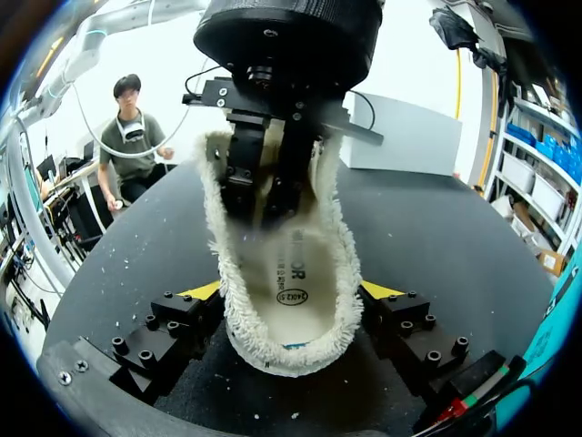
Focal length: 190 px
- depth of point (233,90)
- The distance from the camera to point (233,90) is 9.1 centimeters.
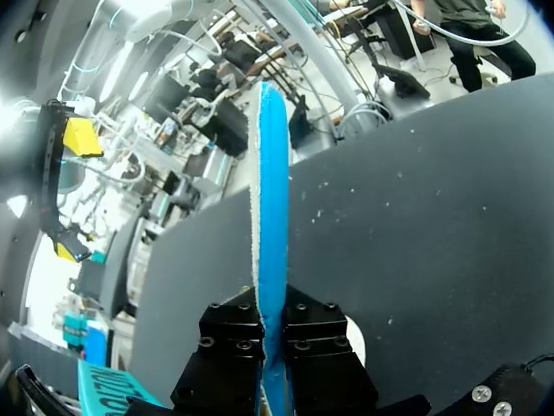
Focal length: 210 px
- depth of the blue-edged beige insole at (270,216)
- The distance from the camera to the blue-edged beige insole at (270,216) is 7.3 centimeters.
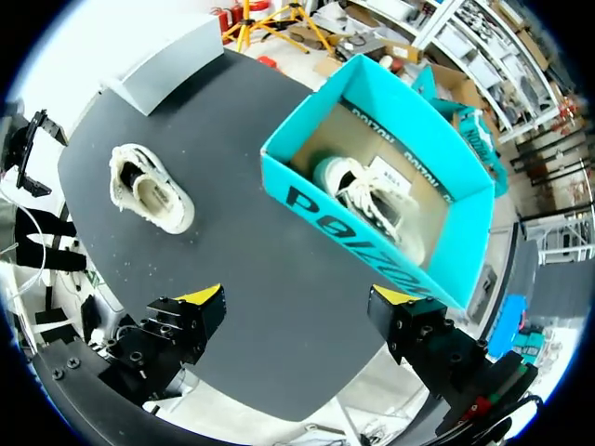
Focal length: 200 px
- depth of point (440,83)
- The distance from the camera to point (440,83) is 85.2 centimeters.
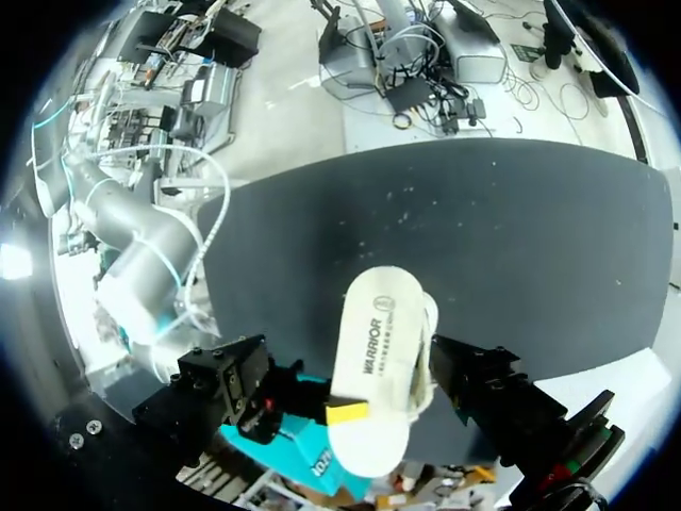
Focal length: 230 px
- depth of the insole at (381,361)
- The distance from the camera to the insole at (381,361) is 17.5 centimeters.
